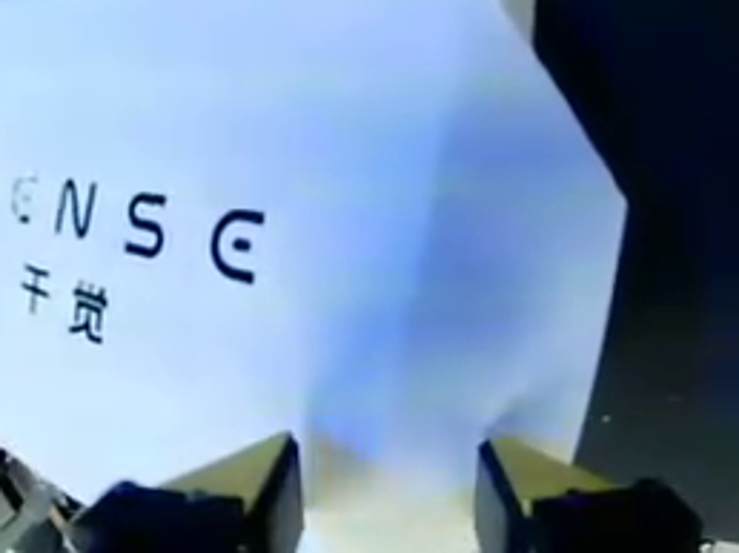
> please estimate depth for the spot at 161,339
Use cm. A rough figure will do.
That's 14 cm.
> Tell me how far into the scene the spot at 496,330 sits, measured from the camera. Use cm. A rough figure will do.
11 cm.
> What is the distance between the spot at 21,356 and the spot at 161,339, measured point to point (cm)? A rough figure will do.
Estimated: 7 cm.
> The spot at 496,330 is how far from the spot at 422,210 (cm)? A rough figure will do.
Around 3 cm, point to point.
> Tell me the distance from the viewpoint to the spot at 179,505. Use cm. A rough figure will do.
About 8 cm.
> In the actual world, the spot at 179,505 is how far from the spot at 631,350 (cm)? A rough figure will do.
Roughly 15 cm.
